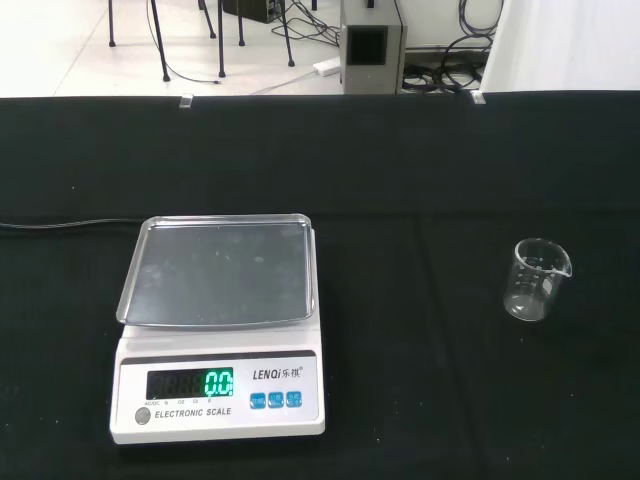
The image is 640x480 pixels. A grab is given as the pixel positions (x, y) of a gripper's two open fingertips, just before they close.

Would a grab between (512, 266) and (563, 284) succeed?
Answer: No

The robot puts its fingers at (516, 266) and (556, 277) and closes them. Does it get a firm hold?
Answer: No

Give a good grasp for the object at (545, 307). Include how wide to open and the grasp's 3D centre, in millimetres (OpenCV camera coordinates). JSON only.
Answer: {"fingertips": [[499, 263], [577, 288]], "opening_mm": 81, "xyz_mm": [229, 37, 656]}

